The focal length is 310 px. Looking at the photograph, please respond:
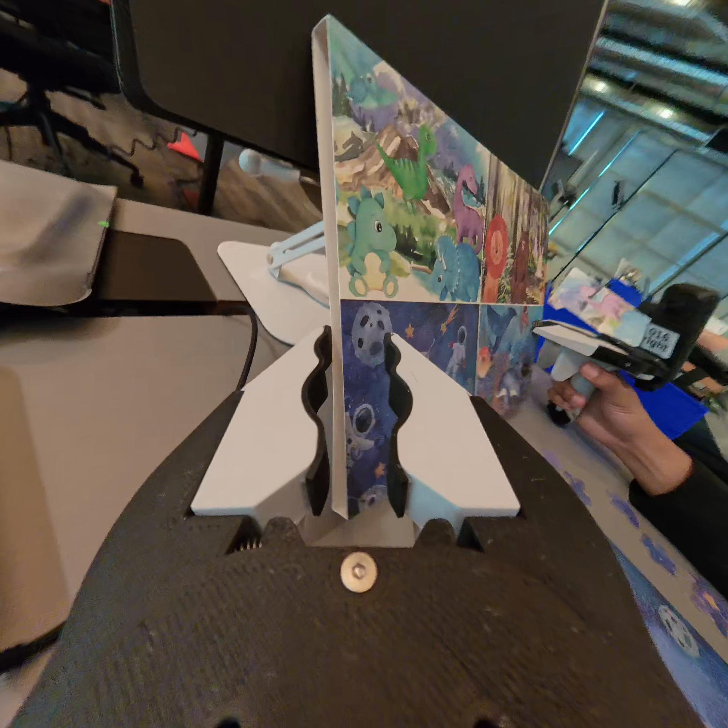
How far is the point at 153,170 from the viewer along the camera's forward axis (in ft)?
6.008

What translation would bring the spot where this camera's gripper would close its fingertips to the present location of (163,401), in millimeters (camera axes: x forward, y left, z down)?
(20, 113, 36)

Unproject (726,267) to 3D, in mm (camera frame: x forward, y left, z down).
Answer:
(4303, -5104, -1360)

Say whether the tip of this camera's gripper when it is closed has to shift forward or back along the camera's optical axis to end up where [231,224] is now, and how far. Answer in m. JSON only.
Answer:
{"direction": "forward", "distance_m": 0.222}

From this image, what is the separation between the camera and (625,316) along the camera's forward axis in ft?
2.086

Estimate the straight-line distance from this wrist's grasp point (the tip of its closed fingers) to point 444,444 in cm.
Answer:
8.5

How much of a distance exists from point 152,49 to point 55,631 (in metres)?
0.186

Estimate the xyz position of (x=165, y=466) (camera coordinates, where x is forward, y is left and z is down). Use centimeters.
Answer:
(7.2, 4.7, 2.4)

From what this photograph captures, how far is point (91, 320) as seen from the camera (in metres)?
0.192

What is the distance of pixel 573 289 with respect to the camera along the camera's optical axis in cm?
64.9

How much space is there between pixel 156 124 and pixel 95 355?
3.234m

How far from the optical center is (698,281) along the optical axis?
4481mm

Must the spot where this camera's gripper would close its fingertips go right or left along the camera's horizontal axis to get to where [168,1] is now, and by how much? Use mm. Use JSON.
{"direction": "left", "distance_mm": 57}

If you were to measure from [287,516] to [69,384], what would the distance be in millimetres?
162

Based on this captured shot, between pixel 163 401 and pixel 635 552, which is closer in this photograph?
pixel 163 401

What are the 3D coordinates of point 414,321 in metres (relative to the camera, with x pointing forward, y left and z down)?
(0.165, -0.028, -0.023)

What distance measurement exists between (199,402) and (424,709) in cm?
18.0

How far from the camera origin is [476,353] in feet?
0.754

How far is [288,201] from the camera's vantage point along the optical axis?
2.567 metres

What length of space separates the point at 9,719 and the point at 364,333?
161 mm

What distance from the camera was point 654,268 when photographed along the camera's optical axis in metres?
4.774

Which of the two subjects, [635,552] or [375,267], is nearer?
[375,267]

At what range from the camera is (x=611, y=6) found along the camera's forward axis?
3.190m

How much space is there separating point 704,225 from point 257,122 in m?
6.871

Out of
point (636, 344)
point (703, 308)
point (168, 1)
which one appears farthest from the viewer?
point (636, 344)

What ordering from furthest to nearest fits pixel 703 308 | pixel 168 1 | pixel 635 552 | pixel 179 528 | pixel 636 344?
pixel 636 344 > pixel 703 308 > pixel 635 552 > pixel 168 1 > pixel 179 528

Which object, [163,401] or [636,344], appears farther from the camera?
[636,344]
